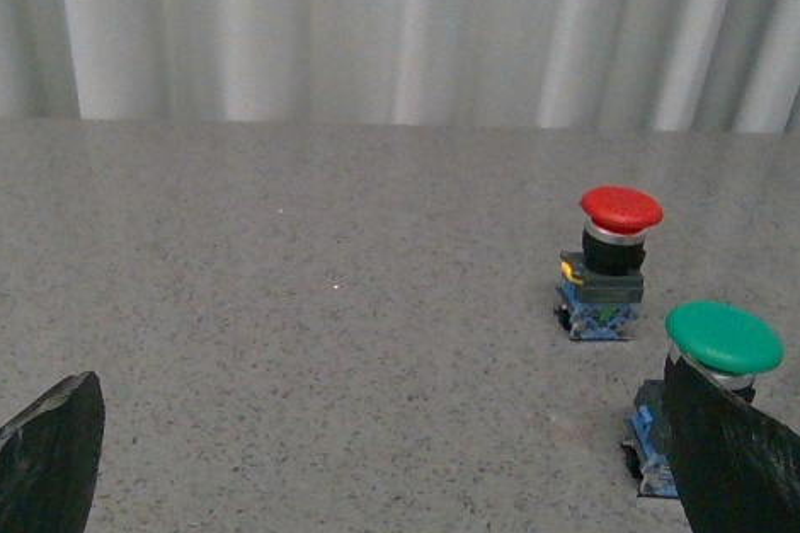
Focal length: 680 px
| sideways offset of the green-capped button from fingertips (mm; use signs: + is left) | -140 |
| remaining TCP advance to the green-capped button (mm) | 116 |
